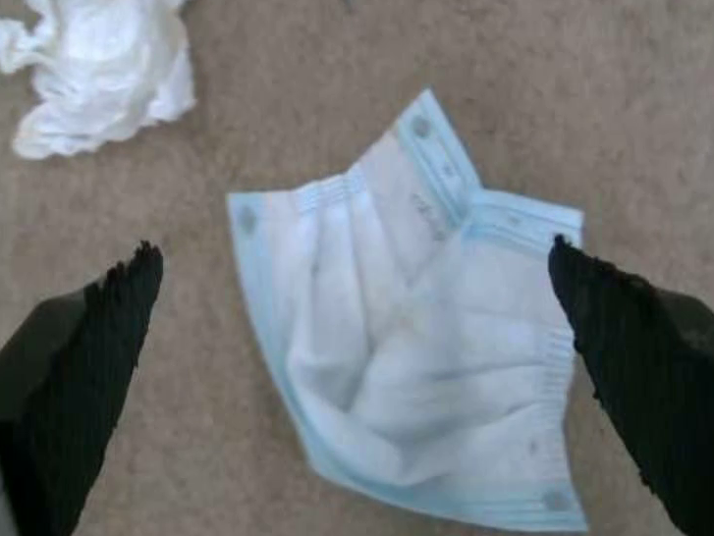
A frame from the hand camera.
camera range to the face mask at (427, 351)	6.6 inches
the spot at pixel (48, 286) observed depth	7.5 inches
the spot at pixel (370, 326) z-depth	6.7 inches
the spot at pixel (592, 489) minus the spot at pixel (622, 386) depth	2.6 inches
